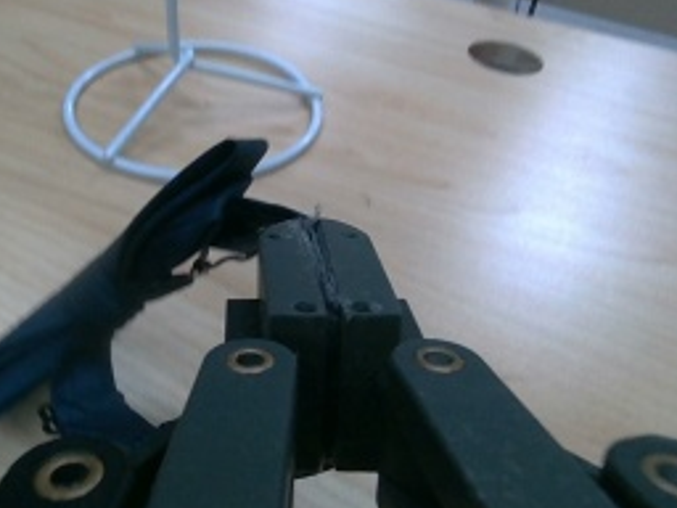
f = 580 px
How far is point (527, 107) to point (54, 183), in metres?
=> 0.265 metres.
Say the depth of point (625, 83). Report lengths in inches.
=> 15.3 inches.
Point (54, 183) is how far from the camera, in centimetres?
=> 24.2 centimetres.
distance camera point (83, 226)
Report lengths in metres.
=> 0.227 metres.
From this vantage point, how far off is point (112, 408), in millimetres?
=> 149 millimetres.
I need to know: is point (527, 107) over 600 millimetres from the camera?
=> No.
